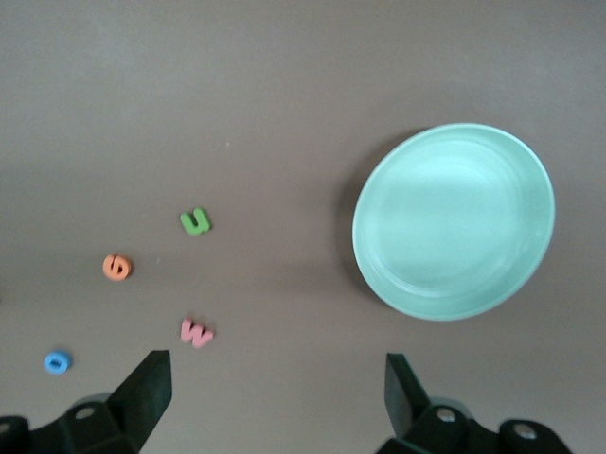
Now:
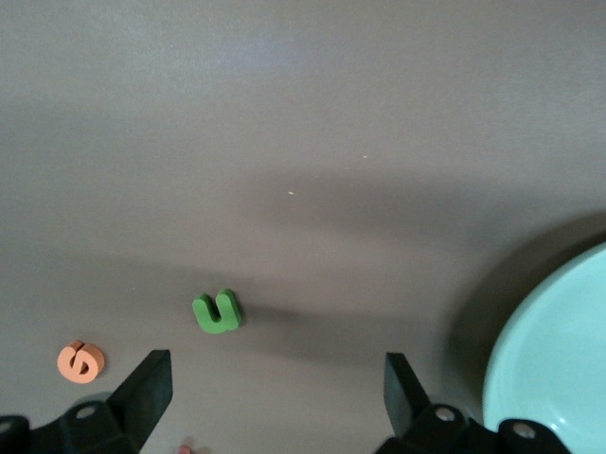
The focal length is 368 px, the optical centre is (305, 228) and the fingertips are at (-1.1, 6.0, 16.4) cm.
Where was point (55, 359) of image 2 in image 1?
[100, 268]
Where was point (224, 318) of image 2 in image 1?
[200, 223]
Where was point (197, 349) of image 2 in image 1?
[187, 248]
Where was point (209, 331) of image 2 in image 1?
[192, 233]
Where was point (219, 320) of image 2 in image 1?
[197, 225]
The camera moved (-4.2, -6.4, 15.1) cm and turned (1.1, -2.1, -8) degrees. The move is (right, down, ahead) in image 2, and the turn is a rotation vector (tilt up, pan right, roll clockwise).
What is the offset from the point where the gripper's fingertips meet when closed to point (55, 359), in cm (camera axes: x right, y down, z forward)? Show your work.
Match in image 1: (100, 268)
Lens distortion: small
Corrected for the turn = (100, 268) rotated by (-1.1, 2.1, 8) degrees = (113, 247)
Shift in y = 247 − 359 = -112 px
Pixels from centre = 247 − 228 = 19 px
Depth = (focal length × move down − pixels from centre × move ahead) ÷ shift = (368 × (-6.4) − 19 × 15.1) ÷ (-112) = (-2355.2 − 286.9) ÷ (-112) = -2642.1 ÷ (-112) = 23.6 cm
Right of the camera ≈ -16.2 cm
Down from the camera ≈ 8.6 cm
From the fingertips = (right, down, depth) − fingertips = (-16.2, 8.6, 23.6) − (-1.1, 6.0, 16.4) = (-15.1, 2.6, 7.2) cm
Is that point where the fingertips would close? no
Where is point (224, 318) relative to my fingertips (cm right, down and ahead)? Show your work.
Match in image 1: (200, 223)
Lens distortion: small
Corrected for the turn = (200, 223) rotated by (-1.1, 2.1, 8) degrees = (216, 217)
Shift in y = 217 − 318 = -101 px
Pixels from centre = 217 − 228 = -11 px
Depth = (focal length × move down − pixels from centre × move ahead) ÷ shift = (368 × (-6.4) − (-11) × 15.1) ÷ (-101) = (-2355.2 − (-166.1)) ÷ (-101) = -2189.1 ÷ (-101) = 21.7 cm
Right of the camera = (x − centre x) × depth ÷ focal length = (224 − 305) × 21.7 ÷ 368 = -4.8 cm
Down from the camera = (y − centre y) × depth ÷ focal length = (318 − 228) × 21.7 ÷ 368 = 5.3 cm
From the fingertips = (right, down, depth) − fingertips = (-4.8, 5.3, 21.7) − (-1.1, 6.0, 16.4) = (-3.7, -0.7, 5.3) cm
Is that point where the fingertips would close? no
